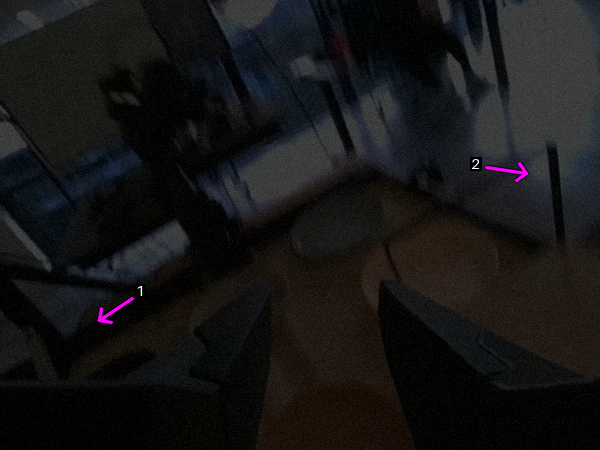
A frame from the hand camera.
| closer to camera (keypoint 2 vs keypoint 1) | keypoint 1 |
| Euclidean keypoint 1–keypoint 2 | 2.24 metres |
